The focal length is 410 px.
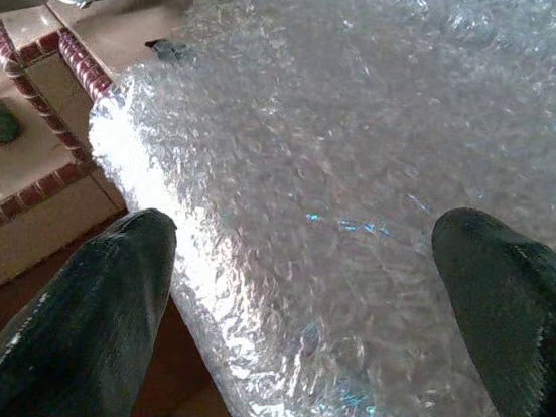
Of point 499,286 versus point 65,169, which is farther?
point 65,169

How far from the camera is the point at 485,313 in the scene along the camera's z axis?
0.249 ft

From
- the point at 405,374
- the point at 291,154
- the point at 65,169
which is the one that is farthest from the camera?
the point at 65,169

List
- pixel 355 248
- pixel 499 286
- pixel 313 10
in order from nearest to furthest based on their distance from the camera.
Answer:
pixel 499 286 → pixel 355 248 → pixel 313 10

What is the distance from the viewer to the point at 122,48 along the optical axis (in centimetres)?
29.6

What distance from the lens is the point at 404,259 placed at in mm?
106

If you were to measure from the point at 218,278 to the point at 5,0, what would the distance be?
0.267m

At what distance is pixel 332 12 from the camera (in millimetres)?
188

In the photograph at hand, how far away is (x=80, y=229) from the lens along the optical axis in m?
0.454

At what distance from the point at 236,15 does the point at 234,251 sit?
15.0 cm

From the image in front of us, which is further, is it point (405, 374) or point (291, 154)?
point (291, 154)

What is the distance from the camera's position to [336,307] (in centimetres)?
10.6

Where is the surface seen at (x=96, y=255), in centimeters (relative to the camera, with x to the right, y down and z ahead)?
(-3.2, 0.8, 7.1)

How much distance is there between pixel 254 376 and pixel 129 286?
53 mm

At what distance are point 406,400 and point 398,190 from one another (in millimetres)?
57

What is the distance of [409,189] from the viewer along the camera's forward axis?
0.118m

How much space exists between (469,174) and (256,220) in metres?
0.066

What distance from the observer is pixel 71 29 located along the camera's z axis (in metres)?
0.353

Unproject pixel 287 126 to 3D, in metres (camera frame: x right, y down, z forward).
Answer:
(0.004, -0.031, 0.153)

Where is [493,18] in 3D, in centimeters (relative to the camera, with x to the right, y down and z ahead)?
(8.0, -7.0, 14.6)

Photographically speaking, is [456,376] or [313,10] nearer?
[456,376]

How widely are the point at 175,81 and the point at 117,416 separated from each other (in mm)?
169

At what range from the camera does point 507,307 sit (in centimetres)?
6.9
